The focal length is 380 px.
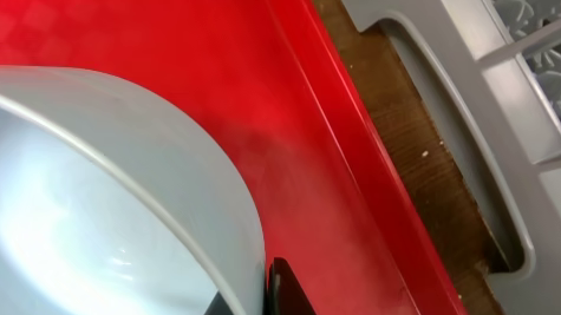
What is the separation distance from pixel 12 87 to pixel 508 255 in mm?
236

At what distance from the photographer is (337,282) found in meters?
0.181

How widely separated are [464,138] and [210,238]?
0.611 feet

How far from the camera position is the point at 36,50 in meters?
0.157

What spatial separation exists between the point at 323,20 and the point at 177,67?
89mm

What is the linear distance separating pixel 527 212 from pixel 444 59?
0.269ft

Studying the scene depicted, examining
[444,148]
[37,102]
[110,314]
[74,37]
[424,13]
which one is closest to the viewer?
[37,102]

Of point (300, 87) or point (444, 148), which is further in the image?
point (444, 148)

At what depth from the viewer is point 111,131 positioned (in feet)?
0.218

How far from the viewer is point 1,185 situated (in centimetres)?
10.5

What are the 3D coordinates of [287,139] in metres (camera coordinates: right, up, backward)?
(0.003, 0.009, -0.189)

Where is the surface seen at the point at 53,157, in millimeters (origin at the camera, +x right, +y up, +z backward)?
(-62, 0, -102)

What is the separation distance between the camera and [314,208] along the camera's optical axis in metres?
0.186

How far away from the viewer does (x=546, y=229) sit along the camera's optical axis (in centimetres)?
18.0

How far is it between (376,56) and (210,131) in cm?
11.0

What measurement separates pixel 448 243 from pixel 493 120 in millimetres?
71

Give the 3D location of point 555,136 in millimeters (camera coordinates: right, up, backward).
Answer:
(118, 9, -168)

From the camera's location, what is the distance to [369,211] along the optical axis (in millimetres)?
196

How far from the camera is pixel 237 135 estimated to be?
18.0 centimetres

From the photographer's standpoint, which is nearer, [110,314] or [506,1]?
[110,314]

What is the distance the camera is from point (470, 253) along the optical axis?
21.5cm

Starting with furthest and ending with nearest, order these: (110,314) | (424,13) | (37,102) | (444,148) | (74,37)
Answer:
(444,148) → (424,13) → (74,37) → (110,314) → (37,102)
